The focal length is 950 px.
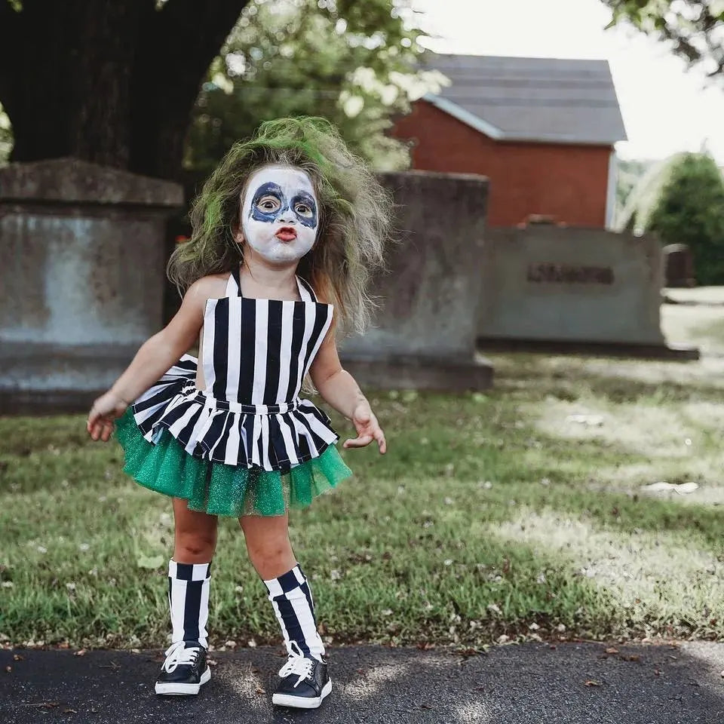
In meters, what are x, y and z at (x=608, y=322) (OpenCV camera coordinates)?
(3.28, -0.53, 12.59)

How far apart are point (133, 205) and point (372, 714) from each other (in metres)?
5.13

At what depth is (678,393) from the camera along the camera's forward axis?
342 inches

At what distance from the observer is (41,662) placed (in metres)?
3.01

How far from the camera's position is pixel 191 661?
9.29 feet

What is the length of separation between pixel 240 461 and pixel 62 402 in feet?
15.7

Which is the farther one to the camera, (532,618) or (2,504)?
(2,504)

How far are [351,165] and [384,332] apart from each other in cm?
544

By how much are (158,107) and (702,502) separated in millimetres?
5536

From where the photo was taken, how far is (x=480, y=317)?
1263 centimetres

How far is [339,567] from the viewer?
375cm

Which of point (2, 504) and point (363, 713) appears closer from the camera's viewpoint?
point (363, 713)

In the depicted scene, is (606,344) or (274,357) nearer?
(274,357)

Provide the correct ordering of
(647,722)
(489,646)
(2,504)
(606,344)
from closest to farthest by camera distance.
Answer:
(647,722) → (489,646) → (2,504) → (606,344)

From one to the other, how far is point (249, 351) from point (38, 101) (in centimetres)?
615

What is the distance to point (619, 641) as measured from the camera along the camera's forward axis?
10.6ft

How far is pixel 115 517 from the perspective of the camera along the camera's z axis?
14.4 feet

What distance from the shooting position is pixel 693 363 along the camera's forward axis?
1169 cm

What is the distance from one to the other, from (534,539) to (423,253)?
15.3ft

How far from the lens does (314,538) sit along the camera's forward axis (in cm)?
409

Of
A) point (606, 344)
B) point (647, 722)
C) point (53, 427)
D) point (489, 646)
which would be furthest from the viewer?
point (606, 344)

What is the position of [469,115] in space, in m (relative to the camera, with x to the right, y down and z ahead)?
(3.07, -7.06, 27.09)

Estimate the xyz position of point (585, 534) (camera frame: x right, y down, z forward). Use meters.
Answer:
(0.98, 0.76, 4.17)
